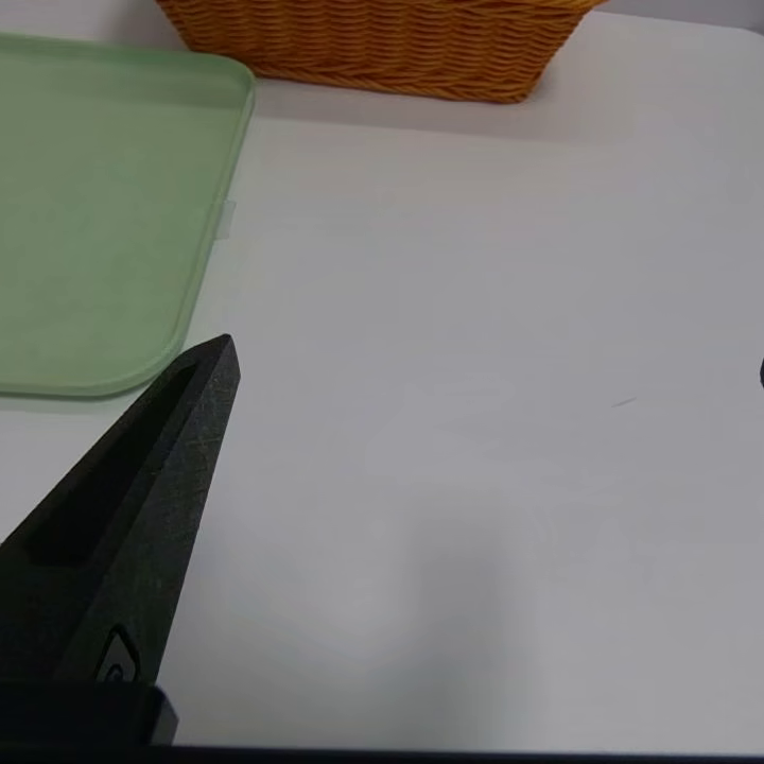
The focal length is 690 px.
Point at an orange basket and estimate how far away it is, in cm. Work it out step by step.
Location: (449, 49)
Edges: (198, 51), (555, 51)
Span in the image = 555 - 198 = 357 px
Real span ~ 22.3 cm
Distance = focal length * real span / span in the image = 690 * 22.3 / 357 = 43.1 cm
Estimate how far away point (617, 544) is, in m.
0.266
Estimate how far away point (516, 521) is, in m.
0.267
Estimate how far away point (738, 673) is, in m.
0.240
